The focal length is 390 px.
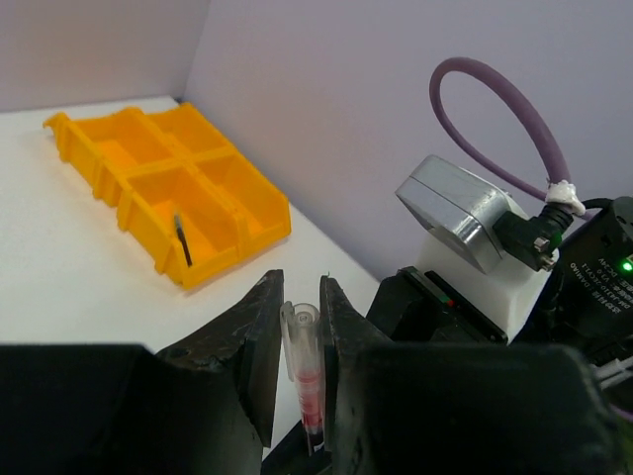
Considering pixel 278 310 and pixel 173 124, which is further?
pixel 173 124

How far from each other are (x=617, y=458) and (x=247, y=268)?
0.62m

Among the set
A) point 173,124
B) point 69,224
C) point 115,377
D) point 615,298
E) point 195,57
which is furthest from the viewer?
point 195,57

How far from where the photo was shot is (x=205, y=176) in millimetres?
612

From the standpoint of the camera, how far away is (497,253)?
15.2 cm

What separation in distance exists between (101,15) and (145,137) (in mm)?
209

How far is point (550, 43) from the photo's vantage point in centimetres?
53.1

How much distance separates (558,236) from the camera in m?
0.14

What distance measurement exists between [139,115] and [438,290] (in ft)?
2.04

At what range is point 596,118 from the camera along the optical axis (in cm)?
53.6

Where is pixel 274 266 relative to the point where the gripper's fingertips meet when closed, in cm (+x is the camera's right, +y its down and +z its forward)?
(-6.6, 2.7, 51.7)

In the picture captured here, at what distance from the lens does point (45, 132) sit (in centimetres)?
62.2

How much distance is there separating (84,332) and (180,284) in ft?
0.45

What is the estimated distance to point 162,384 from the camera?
40 mm

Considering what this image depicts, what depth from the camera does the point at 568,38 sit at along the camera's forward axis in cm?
51.9

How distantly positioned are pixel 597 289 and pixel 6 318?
0.53 meters

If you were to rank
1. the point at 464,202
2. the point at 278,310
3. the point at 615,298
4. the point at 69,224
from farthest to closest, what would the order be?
the point at 69,224
the point at 615,298
the point at 464,202
the point at 278,310

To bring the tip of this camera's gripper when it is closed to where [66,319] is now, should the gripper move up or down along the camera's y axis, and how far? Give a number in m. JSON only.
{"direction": "down", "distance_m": 0.073}

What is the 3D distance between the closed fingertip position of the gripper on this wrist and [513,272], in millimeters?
85

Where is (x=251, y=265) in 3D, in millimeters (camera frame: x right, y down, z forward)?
(-107, 41, 642)

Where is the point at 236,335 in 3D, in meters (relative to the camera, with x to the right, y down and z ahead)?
(-0.018, 0.021, 0.086)

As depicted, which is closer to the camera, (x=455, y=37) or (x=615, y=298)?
(x=615, y=298)

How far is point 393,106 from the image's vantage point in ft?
2.21

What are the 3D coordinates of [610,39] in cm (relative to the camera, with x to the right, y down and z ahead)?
(38.0, -26.1, 49.7)

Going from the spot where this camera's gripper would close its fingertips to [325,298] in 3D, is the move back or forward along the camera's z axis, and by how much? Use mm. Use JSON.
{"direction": "back", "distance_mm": 35}

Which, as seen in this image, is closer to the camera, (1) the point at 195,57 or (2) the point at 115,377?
(2) the point at 115,377

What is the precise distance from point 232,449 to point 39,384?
0.04 m
